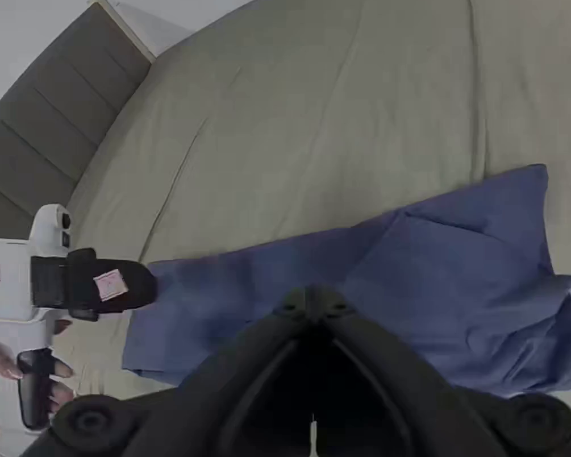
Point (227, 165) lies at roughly 19.6 inches from the camera.
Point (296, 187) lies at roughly 15.7 inches from the camera.
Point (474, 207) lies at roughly 10.2 inches from the camera.
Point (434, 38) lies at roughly 15.4 inches from the camera.
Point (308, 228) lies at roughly 14.2 inches from the camera.
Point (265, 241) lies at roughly 15.2 inches from the camera.
